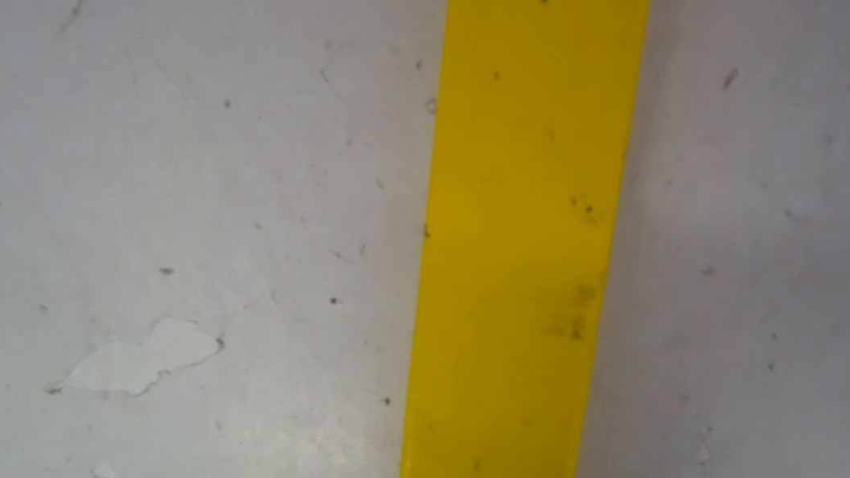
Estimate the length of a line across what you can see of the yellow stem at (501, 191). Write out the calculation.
Physical size: about 3.0 cm
Endpoints: (429, 182), (617, 206)
Size in the image = sqrt((617 - 429)^2 + (206 - 182)^2) = 190 px
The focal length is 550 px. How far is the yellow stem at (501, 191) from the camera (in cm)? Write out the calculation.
Depth = focal length * physical size / size in the image = 550 * 3.0 / 190 = 8.7 cm
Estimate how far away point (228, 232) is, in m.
0.11
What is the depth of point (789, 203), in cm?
9.6
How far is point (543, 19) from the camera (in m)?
0.08
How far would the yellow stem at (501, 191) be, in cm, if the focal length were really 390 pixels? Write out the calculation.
Depth = focal length * physical size / size in the image = 390 * 3.0 / 190 = 6.2 cm
